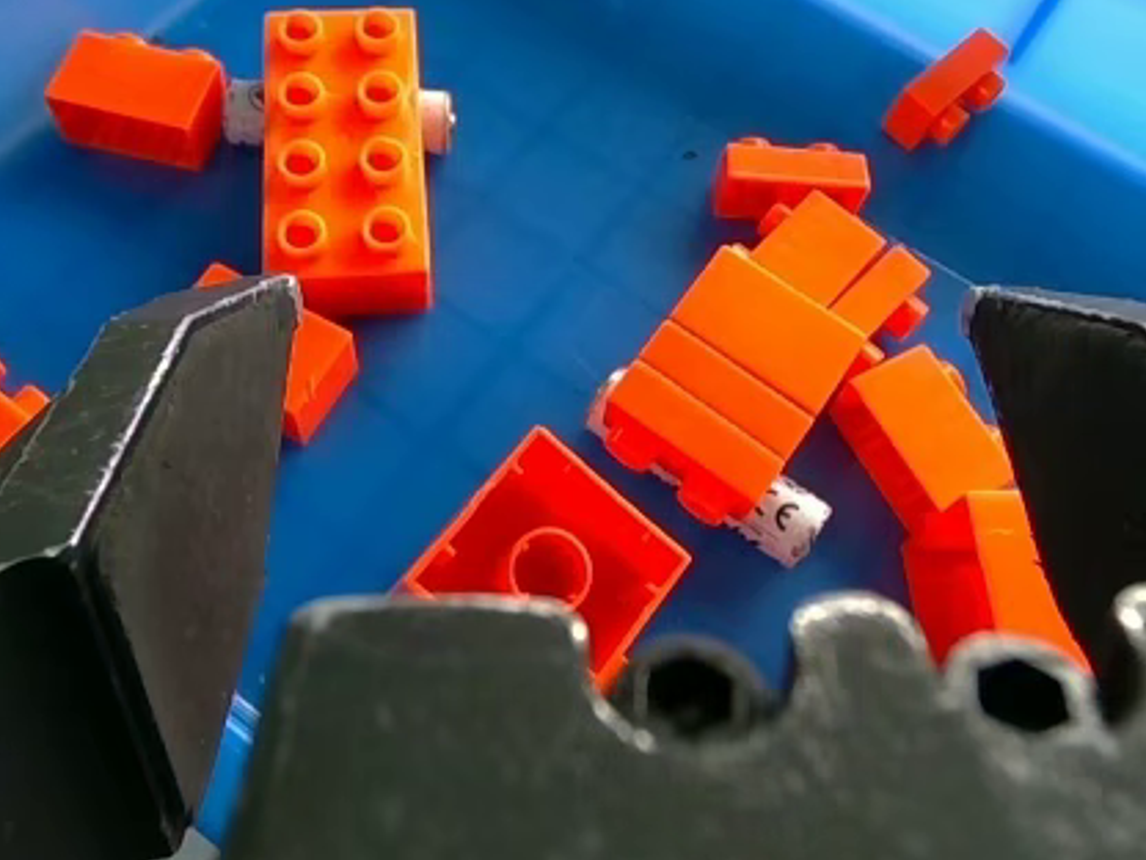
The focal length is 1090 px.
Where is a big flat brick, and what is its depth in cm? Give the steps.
Position in the image: (348, 155)
Edge pixels: (263, 162), (425, 162)
Apparent size = 425 - 263 = 162 px
Actual size ≈ 2.9 cm
Depth = focal length * actual size / apparent size = 1090 * 2.9 / 162 = 19.5 cm
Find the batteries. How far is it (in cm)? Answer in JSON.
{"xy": [786, 522], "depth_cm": 18.5}
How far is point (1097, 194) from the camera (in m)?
0.24
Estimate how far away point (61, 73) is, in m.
0.21
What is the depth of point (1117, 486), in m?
0.08
